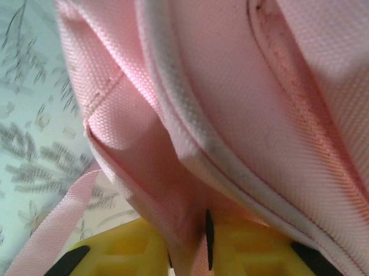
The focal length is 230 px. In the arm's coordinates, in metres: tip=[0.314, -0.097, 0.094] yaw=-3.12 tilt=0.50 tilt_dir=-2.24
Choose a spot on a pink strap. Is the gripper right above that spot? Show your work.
Pink strap: at (54, 227)
Where the gripper would land: (190, 220)
Error right in the image ≈ -0.069 m
Error up in the image ≈ -0.028 m
Image right, in the arm's axes = (cos(yaw), sin(yaw)) = (cos(-3.12), sin(-3.12)) = (-1.000, -0.022)
Image up, in the arm's axes = (-sin(yaw), cos(yaw)) = (0.022, -1.000)
Move = error right × image right + error up × image up = -0.069 × (-1.000, -0.022) + (-0.028) × (0.022, -1.000) = (0.068, 0.030) m
Target = tip + move = (0.314, -0.097) + (0.068, 0.030) = (0.382, -0.067) m
Length of the move = √(0.068² + 0.030²) = 0.074 m
Lined up (within 0.02 m)? 0.074 ≥ 0.02, so no
